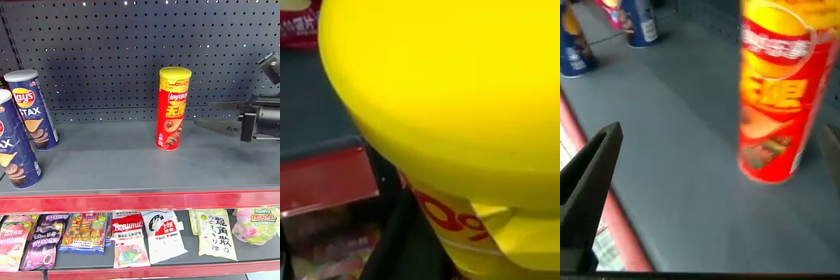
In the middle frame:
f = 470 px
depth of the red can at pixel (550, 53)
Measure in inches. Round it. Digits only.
2

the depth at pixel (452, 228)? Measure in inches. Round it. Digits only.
3

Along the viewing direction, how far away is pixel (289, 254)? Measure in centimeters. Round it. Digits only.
81

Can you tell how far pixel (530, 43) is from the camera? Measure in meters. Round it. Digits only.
0.06

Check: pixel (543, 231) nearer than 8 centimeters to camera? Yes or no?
Yes

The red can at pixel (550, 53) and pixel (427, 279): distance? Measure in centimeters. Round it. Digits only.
5

